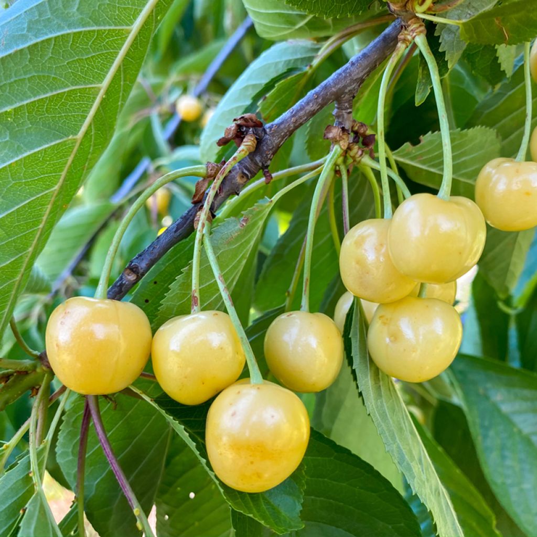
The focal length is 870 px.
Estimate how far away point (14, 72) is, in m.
0.181
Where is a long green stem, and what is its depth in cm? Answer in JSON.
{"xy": [381, 125], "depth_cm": 18.2}
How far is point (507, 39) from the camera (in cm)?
17.9
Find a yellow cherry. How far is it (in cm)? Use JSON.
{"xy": [255, 435], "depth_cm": 15.5}
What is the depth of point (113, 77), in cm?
19.1
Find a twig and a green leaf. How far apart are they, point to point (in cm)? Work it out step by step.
Twig: pixel (265, 150), depth: about 19.9 cm
Green leaf: pixel (228, 262), depth: about 18.9 cm
Offset across the image: about 2.7 cm
Depth offset = 19.9 - 18.9 = 1.0 cm
Distance = sqrt(offset across the image^2 + depth offset^2) = sqrt(2.7^2 + 1.0^2) = 2.9 cm
